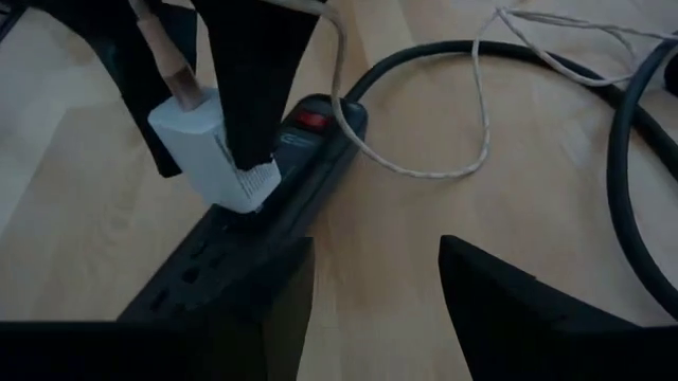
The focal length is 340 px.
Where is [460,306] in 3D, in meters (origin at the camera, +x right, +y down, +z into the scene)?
(0.030, 0.029, 0.088)

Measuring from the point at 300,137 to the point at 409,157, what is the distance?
7.5 centimetres

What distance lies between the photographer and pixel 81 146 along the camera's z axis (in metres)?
0.256

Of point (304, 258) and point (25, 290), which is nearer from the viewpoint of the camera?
point (304, 258)

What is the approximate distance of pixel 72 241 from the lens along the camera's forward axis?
0.210m

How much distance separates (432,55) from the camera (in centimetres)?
27.7

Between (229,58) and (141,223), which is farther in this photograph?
(141,223)

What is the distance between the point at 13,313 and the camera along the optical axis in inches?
7.41

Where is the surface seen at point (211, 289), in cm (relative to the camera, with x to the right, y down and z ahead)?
(-5.3, 3.9, 13.8)

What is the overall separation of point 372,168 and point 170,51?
5.26 inches

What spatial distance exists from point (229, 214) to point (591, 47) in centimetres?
29.8

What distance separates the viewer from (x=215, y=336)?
0.043 m

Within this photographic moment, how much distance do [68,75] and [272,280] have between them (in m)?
0.353

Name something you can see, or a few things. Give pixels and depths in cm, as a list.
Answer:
- strip (255, 243): 14.9 cm

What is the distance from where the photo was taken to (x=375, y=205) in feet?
0.672

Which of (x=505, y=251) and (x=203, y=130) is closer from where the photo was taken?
(x=203, y=130)

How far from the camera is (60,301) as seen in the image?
19.0 cm

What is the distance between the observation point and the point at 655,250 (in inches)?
6.88
